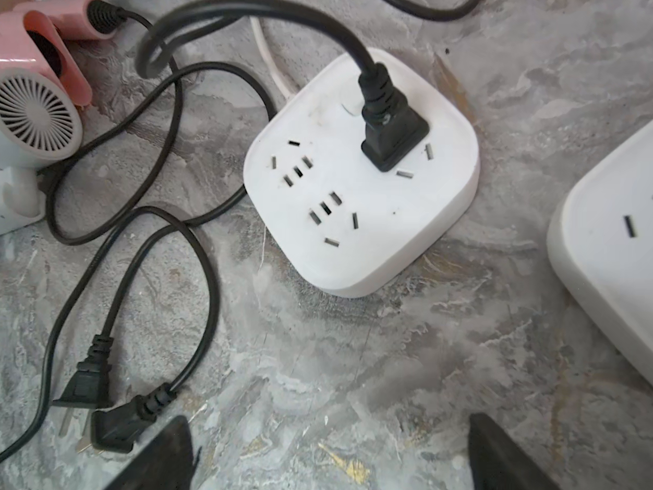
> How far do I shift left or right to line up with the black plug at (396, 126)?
right 2.4 cm
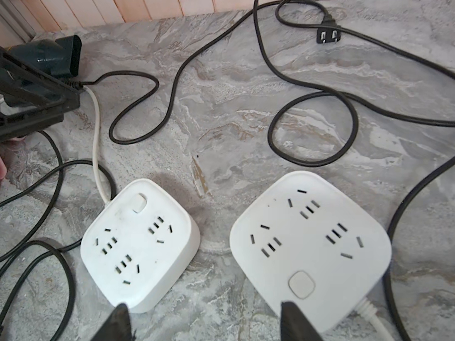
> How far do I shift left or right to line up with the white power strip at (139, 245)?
left 6.4 cm
